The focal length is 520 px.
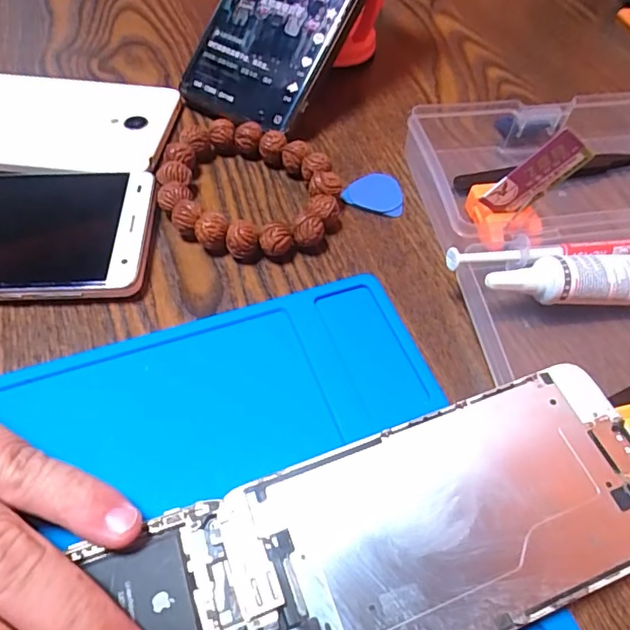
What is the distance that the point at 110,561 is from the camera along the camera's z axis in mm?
151

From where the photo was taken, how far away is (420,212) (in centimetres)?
25.3

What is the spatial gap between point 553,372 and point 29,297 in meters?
0.204

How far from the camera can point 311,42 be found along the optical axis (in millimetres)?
267

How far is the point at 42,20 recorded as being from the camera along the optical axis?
0.349 meters

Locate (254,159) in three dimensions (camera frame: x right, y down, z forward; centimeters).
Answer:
(-3.2, -8.1, 27.2)

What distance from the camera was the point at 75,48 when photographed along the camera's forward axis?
33.1 cm

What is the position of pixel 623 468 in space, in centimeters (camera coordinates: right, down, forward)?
(9.9, 4.9, 16.4)

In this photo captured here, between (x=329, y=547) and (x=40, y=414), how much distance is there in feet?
0.394

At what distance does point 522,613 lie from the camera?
14.1 cm

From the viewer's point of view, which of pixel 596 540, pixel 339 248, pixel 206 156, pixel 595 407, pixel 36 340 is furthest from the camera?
pixel 206 156

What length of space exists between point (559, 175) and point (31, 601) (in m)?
0.237

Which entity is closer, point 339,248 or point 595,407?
point 595,407

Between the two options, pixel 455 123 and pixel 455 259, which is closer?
pixel 455 259

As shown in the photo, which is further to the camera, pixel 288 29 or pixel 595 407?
pixel 288 29

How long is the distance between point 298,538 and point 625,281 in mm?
160

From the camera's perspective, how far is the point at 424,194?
10.32 inches

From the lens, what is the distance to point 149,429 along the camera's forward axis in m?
0.205

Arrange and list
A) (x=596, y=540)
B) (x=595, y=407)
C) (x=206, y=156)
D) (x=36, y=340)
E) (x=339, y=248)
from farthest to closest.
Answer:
(x=206, y=156)
(x=339, y=248)
(x=36, y=340)
(x=595, y=407)
(x=596, y=540)

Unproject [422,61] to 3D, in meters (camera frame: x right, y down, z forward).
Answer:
(0.069, -0.161, 0.333)

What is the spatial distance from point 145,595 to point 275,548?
3.9 cm

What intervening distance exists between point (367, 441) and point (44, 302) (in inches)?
5.64

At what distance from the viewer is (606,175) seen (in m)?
0.275
